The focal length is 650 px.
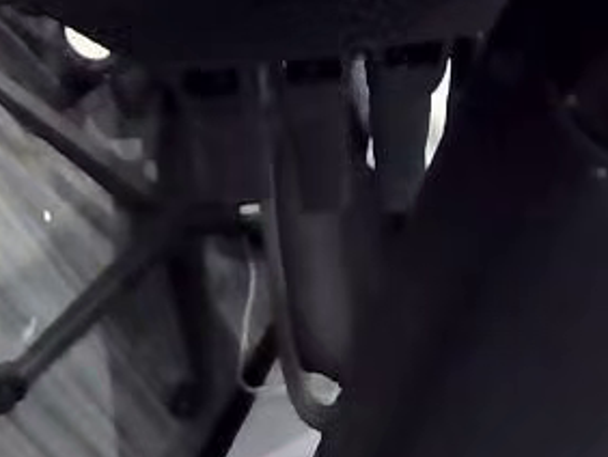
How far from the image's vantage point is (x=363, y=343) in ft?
0.222

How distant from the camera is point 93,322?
2.730 feet

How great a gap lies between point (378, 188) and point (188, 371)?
0.985 metres

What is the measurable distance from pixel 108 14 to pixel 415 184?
0.252 ft

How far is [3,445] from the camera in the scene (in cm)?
80.3

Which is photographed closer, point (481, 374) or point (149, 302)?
point (481, 374)

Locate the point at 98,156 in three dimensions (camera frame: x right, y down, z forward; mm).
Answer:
(-247, -85, 822)

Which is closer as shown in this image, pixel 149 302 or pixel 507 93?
pixel 507 93

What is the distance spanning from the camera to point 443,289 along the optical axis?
0.055 meters

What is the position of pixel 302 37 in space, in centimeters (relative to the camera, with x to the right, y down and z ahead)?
(0.0, -2.0, 6.9)

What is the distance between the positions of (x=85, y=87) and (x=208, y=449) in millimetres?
605

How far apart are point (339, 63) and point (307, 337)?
459 millimetres

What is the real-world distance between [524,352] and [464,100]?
0.022 m

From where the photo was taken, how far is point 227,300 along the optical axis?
42.20 inches

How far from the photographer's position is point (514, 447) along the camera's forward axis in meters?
0.057

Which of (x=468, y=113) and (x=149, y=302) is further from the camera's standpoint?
(x=149, y=302)

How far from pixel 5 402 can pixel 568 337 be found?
0.821m

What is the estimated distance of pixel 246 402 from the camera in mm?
1142

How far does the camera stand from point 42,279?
2.842 ft

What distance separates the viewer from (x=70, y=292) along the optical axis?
2.944 ft

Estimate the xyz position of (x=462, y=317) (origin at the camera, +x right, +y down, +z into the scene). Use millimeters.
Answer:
(13, 8, 54)
